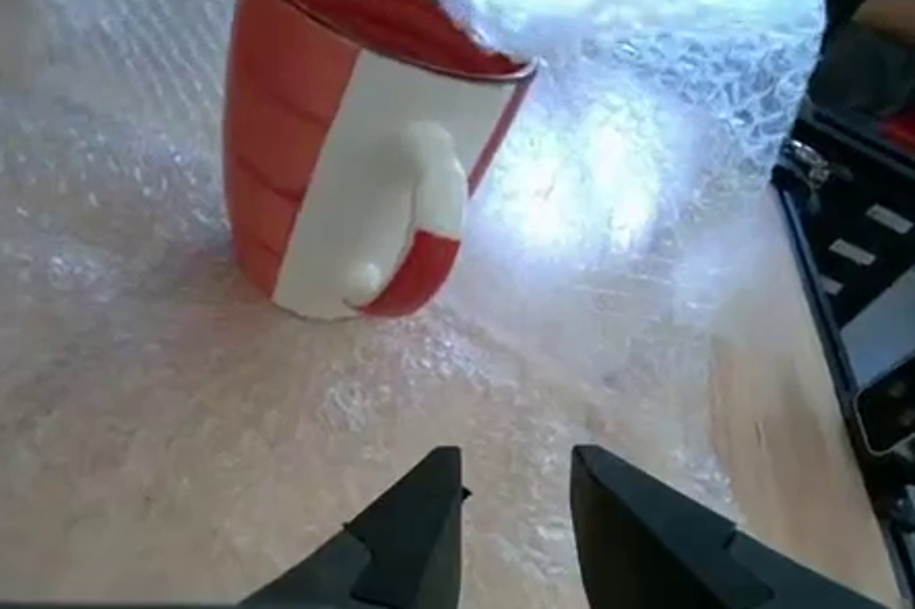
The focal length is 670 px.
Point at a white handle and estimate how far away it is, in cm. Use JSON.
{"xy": [440, 190], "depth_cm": 16.5}
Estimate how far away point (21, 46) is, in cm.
28.7
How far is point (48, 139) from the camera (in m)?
0.25
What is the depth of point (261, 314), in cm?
23.3
